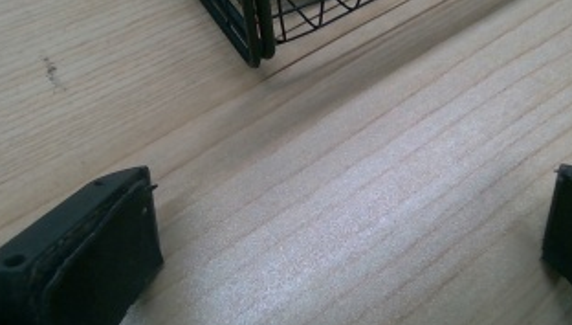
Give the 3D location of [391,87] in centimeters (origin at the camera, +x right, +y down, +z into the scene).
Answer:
(3.2, -2.3, 11.9)

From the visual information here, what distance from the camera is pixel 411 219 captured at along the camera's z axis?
0.332 ft

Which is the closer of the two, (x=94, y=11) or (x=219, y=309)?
(x=219, y=309)

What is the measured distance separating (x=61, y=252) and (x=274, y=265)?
0.050 metres

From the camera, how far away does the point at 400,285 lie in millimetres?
95

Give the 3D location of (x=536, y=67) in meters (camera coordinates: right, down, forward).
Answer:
(0.078, -0.030, 0.119)

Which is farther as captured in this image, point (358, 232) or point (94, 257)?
point (358, 232)

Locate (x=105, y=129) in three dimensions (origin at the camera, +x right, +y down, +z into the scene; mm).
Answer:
(-53, -10, 118)

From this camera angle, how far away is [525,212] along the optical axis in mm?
100

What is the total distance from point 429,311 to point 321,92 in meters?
0.067

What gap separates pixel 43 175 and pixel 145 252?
2.02 inches

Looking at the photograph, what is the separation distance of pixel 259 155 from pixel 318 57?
3.8 cm

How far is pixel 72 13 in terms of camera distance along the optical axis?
0.457 feet

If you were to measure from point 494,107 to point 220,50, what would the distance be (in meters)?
0.086

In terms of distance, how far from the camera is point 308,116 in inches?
4.57

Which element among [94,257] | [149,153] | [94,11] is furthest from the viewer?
[94,11]

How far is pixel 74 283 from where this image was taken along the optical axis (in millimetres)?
62

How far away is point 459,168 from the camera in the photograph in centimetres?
10.6

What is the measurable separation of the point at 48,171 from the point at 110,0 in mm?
66

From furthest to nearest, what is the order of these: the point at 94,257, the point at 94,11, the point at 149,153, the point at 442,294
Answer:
the point at 94,11
the point at 149,153
the point at 442,294
the point at 94,257

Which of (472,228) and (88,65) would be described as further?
(88,65)

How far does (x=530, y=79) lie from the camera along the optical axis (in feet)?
0.383

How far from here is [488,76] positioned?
0.118m
